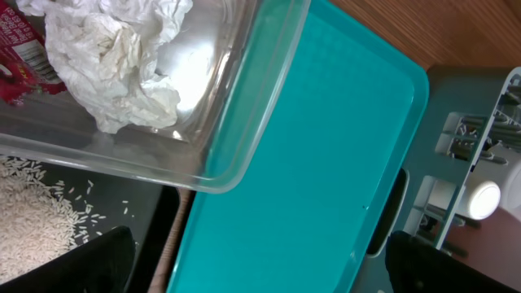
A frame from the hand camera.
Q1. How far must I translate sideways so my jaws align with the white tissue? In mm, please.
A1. It comes to 103 mm to the left.

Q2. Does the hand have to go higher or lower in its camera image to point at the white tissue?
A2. In the picture, up.

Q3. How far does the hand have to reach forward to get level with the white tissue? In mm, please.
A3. Roughly 120 mm ahead of the tips.

